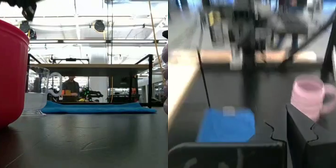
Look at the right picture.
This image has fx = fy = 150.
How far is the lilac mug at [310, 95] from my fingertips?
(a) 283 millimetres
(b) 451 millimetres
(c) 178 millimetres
a

